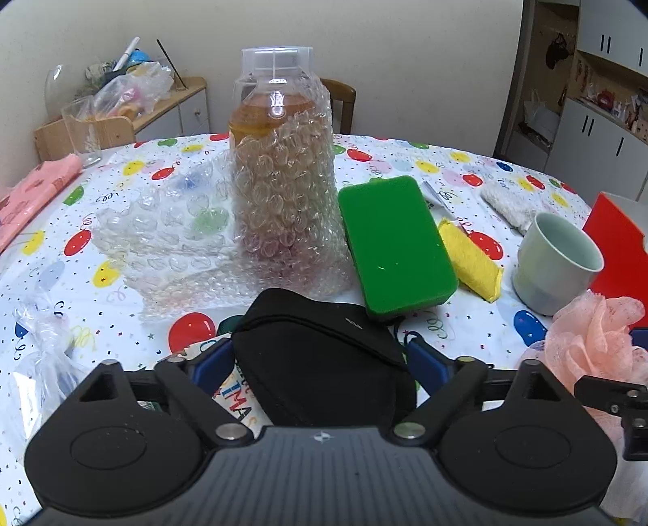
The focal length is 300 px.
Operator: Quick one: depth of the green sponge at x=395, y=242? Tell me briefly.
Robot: That's 0.219 metres.
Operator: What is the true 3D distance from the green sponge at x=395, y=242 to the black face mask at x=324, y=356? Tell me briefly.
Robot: 0.105 metres
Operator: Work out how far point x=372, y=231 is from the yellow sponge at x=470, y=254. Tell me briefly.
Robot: My estimate is 0.100 metres.
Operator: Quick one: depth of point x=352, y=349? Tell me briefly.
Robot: Maybe 0.167 metres.
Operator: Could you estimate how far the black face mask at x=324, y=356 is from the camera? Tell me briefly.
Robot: About 0.156 metres from the camera.
